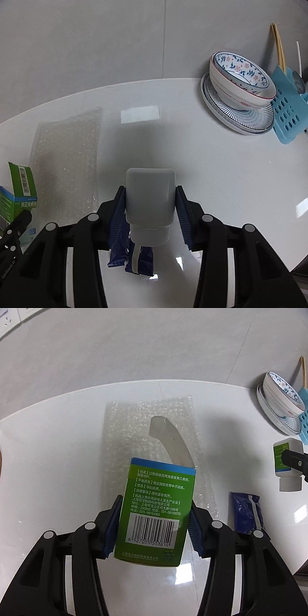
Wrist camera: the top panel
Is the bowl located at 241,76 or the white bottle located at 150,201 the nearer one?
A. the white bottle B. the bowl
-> A
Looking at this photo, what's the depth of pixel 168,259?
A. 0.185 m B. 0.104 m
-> A
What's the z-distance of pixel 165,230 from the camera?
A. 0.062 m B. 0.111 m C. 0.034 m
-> B
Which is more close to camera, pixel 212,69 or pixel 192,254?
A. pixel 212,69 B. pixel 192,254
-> B
